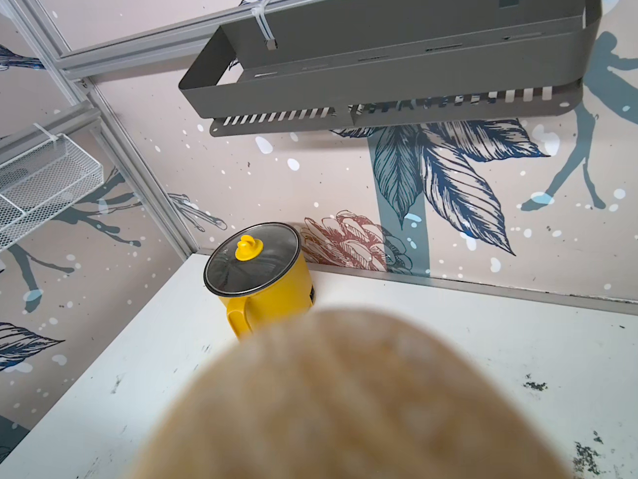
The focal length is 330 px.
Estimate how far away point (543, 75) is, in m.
0.25
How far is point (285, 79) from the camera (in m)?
0.31
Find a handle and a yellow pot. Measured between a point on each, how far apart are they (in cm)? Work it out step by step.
Handle: at (237, 303), depth: about 50.6 cm
Yellow pot: at (257, 274), depth: about 53.2 cm
Gap in the image plane: about 4.6 cm
Depth gap = 53.2 - 50.6 = 2.6 cm
Total distance = sqrt(gap in the image plane^2 + depth gap^2) = sqrt(4.6^2 + 2.6^2) = 5.3 cm
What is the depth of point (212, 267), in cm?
57.2
